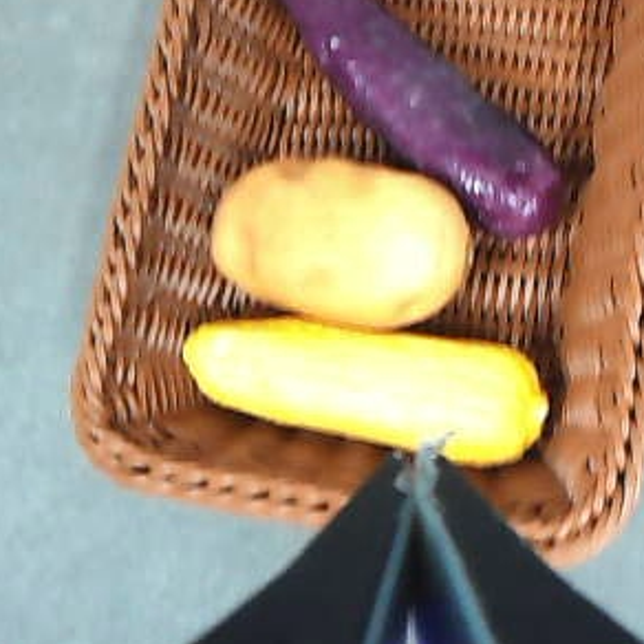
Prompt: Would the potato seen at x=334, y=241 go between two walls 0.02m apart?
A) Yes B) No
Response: B

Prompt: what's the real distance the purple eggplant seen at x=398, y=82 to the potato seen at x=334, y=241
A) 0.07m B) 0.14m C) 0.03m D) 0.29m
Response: A

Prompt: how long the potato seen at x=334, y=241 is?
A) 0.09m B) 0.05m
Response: A

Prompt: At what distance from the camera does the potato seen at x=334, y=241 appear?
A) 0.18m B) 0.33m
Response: B

